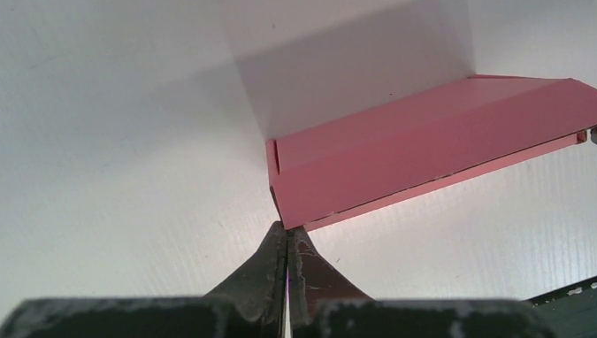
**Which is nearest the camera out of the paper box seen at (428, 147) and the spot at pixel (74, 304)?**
the spot at pixel (74, 304)

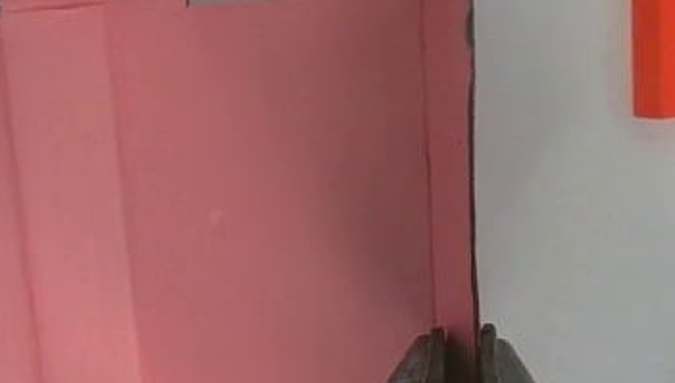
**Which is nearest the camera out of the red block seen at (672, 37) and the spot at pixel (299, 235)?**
the spot at pixel (299, 235)

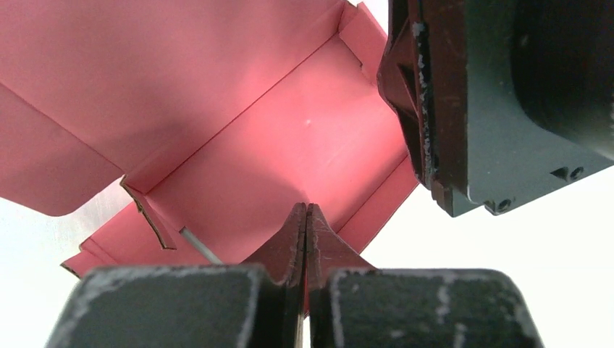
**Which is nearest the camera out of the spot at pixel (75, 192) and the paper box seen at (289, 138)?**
the spot at pixel (75, 192)

